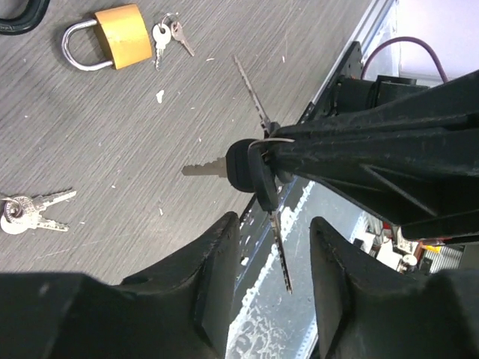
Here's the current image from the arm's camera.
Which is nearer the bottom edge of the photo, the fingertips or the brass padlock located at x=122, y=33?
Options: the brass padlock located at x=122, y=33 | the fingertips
the fingertips
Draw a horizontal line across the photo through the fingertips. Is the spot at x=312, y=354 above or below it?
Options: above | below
below
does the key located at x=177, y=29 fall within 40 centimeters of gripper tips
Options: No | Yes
Yes
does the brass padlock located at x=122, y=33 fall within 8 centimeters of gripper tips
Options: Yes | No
No
